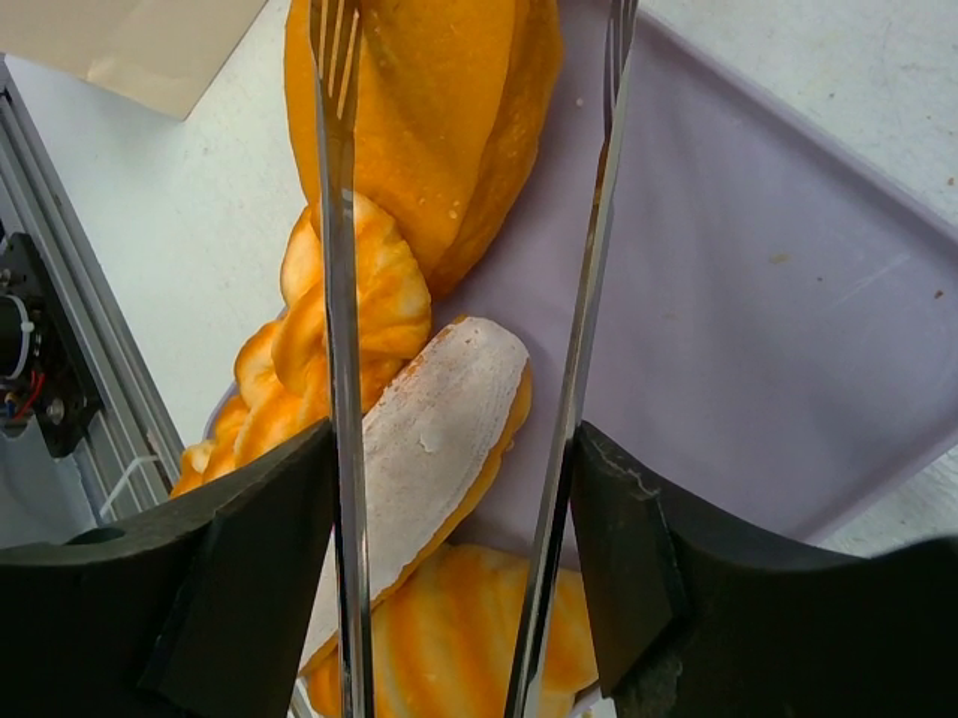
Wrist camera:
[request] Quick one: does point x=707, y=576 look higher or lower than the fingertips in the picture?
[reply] lower
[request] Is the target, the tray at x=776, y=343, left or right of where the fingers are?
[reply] right
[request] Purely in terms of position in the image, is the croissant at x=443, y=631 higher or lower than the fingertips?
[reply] lower
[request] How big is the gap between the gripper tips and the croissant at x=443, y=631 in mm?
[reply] 87
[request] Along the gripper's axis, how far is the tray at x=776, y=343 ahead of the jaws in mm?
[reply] 44
